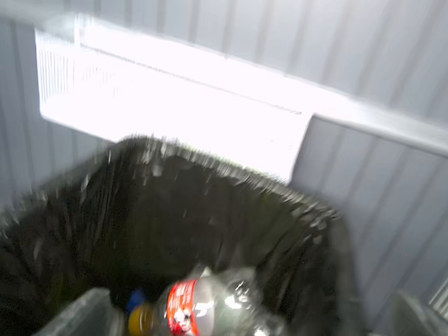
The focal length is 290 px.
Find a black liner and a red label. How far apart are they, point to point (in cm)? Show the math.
Black liner: at (167, 222), depth ≈ 42.4 cm
Red label: at (200, 309), depth ≈ 31.9 cm
Gap in the image plane ≈ 9.2 cm
Depth gap = 42.4 − 31.9 = 10.5 cm
Total distance = √(gap in the image plane² + depth gap²) = √(9.2² + 10.5²) = 14.0 cm
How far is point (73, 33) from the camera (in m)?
0.477
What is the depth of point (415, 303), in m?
0.085
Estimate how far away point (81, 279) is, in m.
0.339
